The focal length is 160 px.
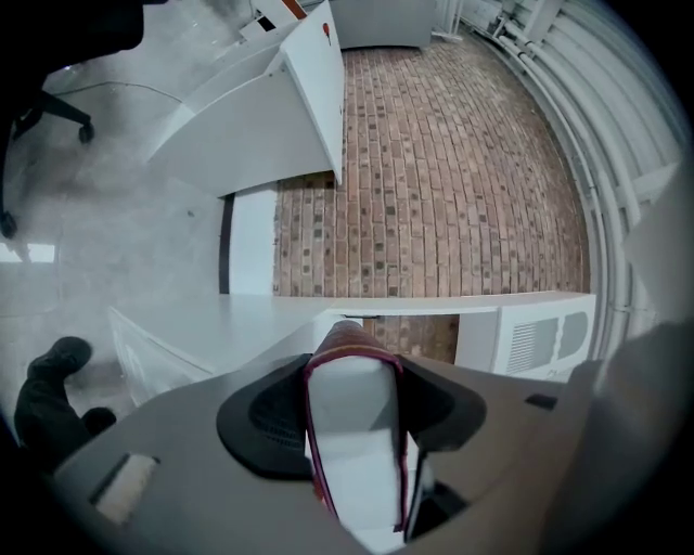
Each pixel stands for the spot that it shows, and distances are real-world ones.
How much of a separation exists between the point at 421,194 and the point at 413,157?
0.22m

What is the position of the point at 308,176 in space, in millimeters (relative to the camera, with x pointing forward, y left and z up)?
(789, 222, 539)

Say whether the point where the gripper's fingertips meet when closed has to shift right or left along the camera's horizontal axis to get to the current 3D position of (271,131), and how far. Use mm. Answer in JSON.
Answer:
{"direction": "left", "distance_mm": 261}

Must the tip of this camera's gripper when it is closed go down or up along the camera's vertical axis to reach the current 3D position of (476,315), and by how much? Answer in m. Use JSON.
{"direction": "down", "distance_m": 0.090}

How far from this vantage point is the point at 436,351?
70.0 cm

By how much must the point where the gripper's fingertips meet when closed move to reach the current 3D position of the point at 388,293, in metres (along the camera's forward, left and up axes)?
(0.628, -0.171, -0.026)

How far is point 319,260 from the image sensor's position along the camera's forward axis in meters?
0.78

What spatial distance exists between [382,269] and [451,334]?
462 millimetres

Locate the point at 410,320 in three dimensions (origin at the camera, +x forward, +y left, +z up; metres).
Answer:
(0.721, -0.281, -0.206)

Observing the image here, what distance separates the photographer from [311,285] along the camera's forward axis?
78.9cm

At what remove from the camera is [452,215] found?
0.69 m

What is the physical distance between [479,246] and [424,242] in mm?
290

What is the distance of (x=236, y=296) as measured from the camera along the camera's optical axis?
0.72 meters

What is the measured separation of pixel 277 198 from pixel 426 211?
784 mm

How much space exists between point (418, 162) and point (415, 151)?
0.239 feet

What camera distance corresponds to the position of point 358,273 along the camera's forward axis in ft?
2.48

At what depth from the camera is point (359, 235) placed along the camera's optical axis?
2.476ft

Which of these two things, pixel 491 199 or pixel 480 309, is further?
pixel 491 199

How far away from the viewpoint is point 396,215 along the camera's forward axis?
72.9cm

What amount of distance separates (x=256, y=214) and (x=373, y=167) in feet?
2.20

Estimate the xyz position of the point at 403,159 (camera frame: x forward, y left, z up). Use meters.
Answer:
(0.718, -0.278, 0.599)

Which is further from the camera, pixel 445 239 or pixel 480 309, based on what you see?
pixel 445 239

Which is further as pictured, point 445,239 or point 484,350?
point 445,239

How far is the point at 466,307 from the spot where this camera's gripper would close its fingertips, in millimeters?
456

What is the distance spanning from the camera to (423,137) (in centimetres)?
69.8
